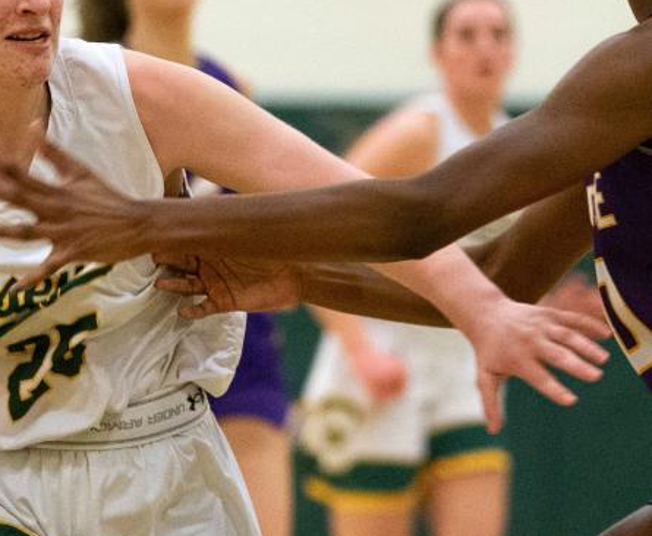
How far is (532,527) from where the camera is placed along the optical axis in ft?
57.6

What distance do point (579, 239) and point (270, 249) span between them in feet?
3.59

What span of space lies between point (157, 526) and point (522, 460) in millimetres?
12135

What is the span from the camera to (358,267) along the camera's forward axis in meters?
5.70

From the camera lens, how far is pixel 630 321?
5.18 metres

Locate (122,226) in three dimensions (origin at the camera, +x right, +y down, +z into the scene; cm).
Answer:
(-25, -5, 468)

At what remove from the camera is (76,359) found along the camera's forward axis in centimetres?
531

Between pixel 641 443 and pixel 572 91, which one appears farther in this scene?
pixel 641 443

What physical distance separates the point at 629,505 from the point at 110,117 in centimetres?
1230

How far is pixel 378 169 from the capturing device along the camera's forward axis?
10209 mm

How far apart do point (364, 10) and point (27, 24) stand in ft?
46.4

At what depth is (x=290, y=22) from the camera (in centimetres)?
1915

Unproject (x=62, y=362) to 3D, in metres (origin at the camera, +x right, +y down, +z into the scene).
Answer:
(-0.37, 0.13, 5.29)

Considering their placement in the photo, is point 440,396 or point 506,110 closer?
point 440,396

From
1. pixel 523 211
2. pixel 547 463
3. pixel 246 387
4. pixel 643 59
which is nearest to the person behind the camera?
pixel 643 59

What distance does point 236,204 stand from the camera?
4.77 m

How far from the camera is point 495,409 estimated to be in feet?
17.9

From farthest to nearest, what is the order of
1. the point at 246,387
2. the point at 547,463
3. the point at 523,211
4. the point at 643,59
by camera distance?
the point at 547,463, the point at 246,387, the point at 523,211, the point at 643,59

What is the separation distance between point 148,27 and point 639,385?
8938 millimetres

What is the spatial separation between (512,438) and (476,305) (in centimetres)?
1210

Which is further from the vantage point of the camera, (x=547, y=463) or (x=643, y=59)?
(x=547, y=463)

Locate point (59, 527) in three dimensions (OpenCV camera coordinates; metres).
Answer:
(-0.38, 0.37, 5.28)

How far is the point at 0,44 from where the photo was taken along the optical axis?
5.16 meters
